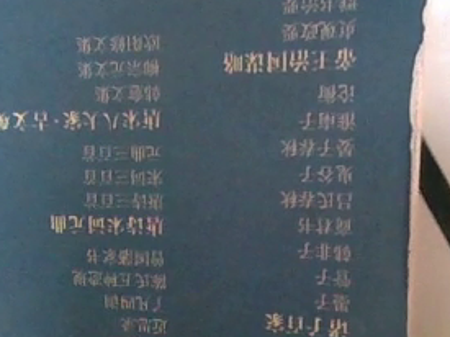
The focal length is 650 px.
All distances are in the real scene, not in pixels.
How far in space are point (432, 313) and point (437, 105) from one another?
2.8cm

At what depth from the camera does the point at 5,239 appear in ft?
0.293

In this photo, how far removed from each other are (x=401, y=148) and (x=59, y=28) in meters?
0.046

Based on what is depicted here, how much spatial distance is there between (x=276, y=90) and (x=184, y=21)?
14mm

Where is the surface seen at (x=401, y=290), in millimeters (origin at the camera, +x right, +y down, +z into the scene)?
(21, 15, 76)

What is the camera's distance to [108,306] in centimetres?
8.6

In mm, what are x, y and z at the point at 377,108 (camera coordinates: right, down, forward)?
(18, -7, 76)

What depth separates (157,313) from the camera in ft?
0.277

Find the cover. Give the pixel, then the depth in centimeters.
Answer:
[106, 175], 8.6 centimeters

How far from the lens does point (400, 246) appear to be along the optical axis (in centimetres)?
7.6

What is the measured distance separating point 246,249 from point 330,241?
1.1 centimetres

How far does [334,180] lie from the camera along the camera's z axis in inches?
3.07

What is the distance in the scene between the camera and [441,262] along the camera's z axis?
0.085m

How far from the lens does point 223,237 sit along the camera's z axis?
8.2cm

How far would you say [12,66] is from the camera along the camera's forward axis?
88 millimetres
